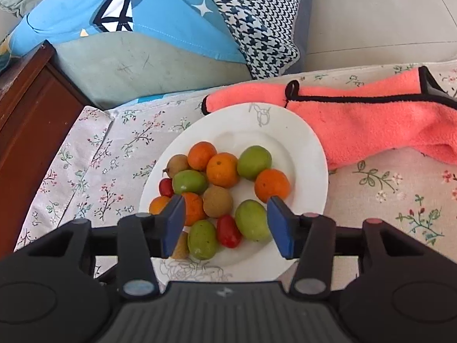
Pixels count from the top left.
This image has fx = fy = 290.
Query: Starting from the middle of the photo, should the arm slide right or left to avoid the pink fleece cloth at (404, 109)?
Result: left
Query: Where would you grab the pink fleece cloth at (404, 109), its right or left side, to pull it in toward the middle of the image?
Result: left
